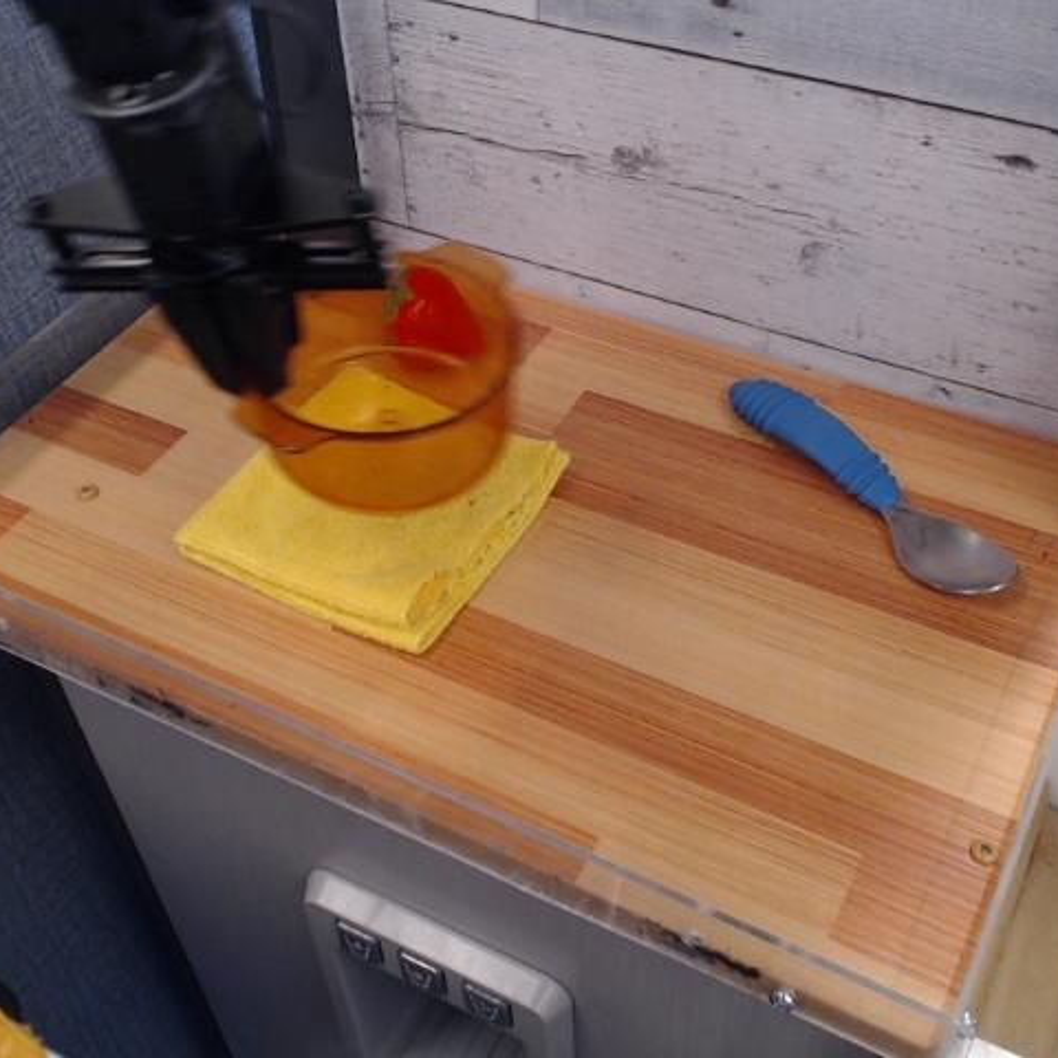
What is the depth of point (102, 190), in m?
0.389
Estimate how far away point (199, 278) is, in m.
0.397
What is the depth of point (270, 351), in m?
0.407
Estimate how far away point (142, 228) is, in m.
0.377
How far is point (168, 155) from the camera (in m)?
0.353
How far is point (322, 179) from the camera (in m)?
0.382
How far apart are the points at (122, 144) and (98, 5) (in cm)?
4.1
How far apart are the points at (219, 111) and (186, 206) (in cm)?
2.7
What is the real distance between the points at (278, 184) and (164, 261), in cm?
4.1
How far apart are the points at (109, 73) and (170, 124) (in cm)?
1.9
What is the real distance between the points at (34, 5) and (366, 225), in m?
0.100
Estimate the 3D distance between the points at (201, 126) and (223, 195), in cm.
2.2
